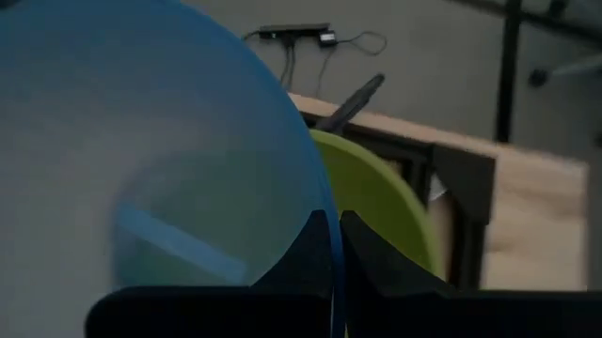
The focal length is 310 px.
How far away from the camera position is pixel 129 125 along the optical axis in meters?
0.145

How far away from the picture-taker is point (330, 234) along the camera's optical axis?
85 mm

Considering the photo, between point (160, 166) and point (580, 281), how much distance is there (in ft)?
1.189

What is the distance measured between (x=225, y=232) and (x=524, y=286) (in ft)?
0.917

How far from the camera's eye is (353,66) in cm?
121.2

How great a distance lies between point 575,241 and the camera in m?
0.282

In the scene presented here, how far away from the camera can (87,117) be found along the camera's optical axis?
0.466 feet

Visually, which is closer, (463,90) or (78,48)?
(78,48)

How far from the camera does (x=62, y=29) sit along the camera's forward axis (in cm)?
12.4

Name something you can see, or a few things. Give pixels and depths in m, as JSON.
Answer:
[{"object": "olive-green bowl", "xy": [377, 203], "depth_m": 0.206}]

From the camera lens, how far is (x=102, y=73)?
0.439 feet

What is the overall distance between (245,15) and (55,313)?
129.9 centimetres

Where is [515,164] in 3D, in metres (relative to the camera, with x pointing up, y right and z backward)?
(0.006, 0.204, -0.290)

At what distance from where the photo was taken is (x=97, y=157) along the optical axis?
14.9 centimetres

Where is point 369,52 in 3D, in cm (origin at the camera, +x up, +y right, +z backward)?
(47.9, 27.2, -123.4)

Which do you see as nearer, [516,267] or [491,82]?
[516,267]

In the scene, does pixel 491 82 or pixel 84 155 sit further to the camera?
pixel 491 82

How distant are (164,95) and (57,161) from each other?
64mm
